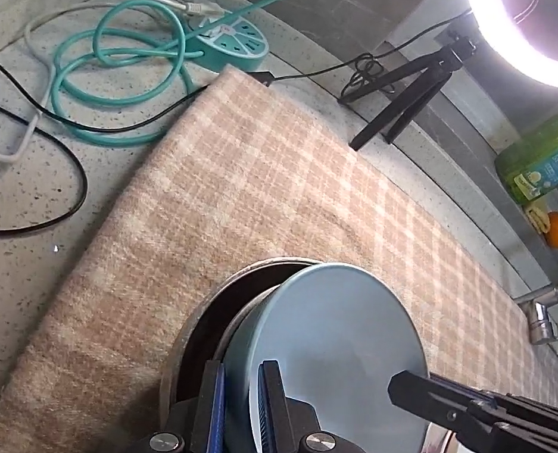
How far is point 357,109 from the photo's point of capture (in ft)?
1.686

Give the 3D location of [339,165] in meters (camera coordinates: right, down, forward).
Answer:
(0.062, -0.063, 0.369)

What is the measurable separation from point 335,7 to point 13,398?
0.519m

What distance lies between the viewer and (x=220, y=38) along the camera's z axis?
38.1cm

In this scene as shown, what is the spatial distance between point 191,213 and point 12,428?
17.4 cm

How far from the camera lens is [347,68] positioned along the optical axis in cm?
48.0

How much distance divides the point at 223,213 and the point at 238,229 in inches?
0.61

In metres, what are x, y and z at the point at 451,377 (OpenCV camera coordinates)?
(0.179, 0.145, 0.320)

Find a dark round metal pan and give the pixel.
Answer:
(202, 352)

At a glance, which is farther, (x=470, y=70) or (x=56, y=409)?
(x=470, y=70)

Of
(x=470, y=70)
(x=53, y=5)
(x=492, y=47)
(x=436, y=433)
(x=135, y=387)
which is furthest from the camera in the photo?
(x=470, y=70)

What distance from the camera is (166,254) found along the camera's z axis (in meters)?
0.220

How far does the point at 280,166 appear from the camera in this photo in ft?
1.034

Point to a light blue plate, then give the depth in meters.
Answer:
(339, 352), 0.169 meters

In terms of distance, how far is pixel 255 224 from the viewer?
0.881 feet

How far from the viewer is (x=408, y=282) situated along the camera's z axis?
0.341 meters

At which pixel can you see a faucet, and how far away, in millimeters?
[542, 318], 472 millimeters

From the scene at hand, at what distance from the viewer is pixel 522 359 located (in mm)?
439

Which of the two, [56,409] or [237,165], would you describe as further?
[237,165]

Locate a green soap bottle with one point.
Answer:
(553, 155)

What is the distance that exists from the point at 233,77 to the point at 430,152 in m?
0.342
